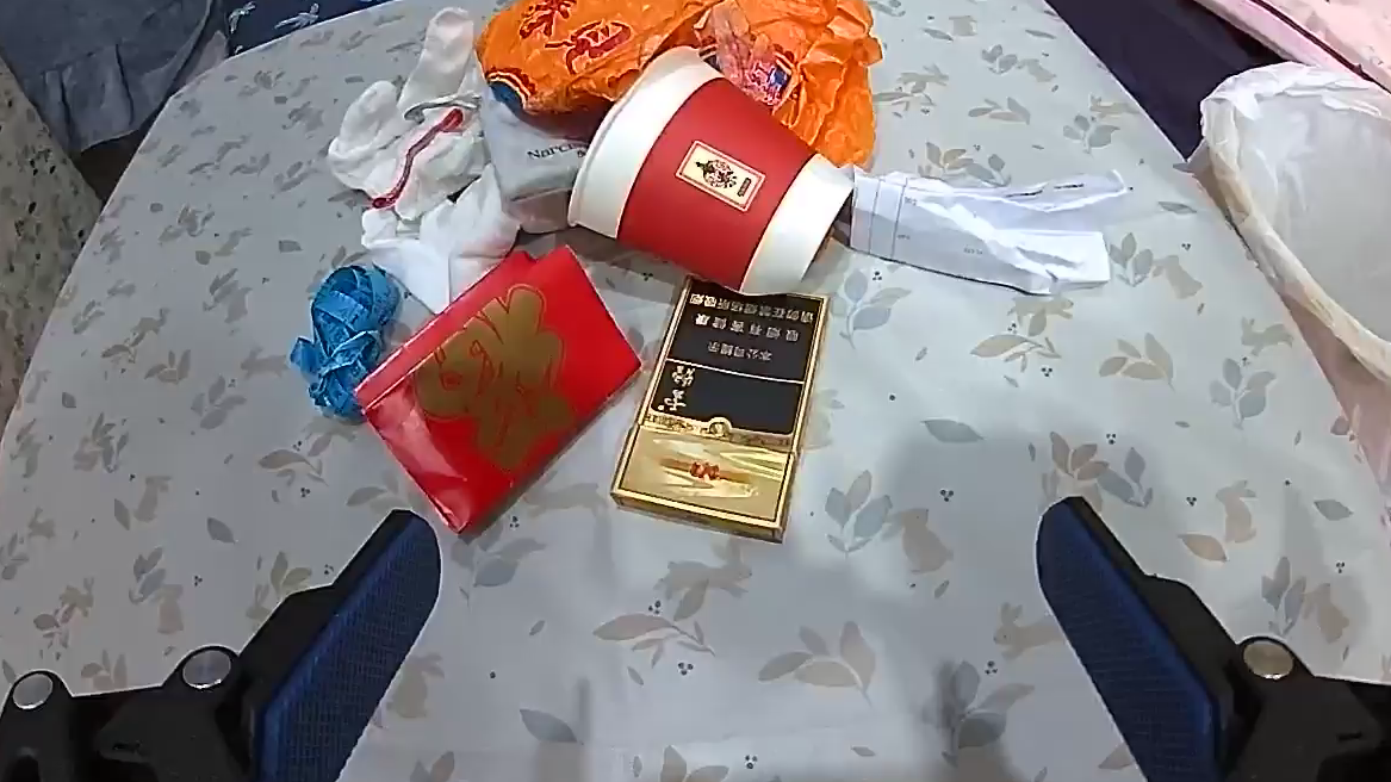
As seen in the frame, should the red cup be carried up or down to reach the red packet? Down.
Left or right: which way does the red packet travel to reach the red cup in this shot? Right.
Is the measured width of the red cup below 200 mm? Yes.
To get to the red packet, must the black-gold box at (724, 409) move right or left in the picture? Left.
